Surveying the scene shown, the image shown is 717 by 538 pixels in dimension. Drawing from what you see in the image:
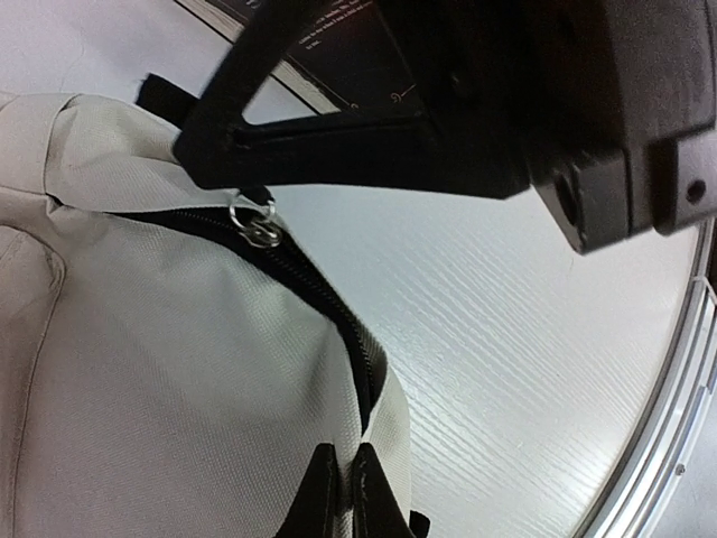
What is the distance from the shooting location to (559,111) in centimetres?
4.6

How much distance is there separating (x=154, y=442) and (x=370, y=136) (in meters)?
0.15

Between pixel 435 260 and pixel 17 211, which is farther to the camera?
pixel 435 260

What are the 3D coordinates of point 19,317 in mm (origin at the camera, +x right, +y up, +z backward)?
(-155, -26, -132)

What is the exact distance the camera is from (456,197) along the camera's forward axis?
0.22 m

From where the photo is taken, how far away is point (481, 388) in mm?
204

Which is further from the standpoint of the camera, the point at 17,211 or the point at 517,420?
the point at 517,420

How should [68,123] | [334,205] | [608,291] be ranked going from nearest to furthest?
[68,123], [334,205], [608,291]

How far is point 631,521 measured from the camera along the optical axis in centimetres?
20.6

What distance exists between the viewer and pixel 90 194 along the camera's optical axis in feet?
0.39

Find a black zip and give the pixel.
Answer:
(304,270)

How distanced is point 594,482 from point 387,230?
24.7cm

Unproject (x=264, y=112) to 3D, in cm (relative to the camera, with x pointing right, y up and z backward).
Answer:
(-4.8, 8.5, -20.3)

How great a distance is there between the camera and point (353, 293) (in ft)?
0.65

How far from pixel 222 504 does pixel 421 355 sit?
0.12 m

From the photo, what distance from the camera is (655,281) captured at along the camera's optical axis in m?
0.26

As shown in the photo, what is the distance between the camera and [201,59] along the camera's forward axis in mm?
199

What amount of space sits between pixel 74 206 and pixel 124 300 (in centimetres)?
4.6
